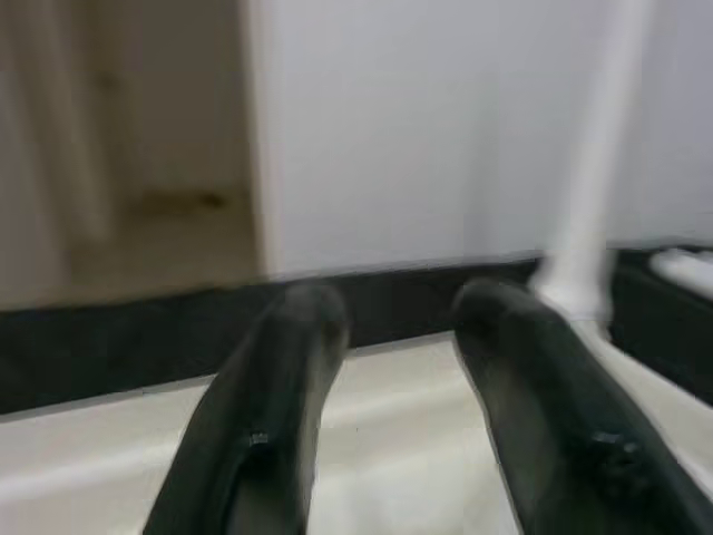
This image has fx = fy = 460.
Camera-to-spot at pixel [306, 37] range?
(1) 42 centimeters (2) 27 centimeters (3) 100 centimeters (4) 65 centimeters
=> 1
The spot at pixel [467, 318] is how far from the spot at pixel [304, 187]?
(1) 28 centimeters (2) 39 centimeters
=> 2
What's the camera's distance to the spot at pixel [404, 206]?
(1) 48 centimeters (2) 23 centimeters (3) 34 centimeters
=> 1
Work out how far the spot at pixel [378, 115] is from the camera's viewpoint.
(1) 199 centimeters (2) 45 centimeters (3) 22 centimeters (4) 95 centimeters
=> 2
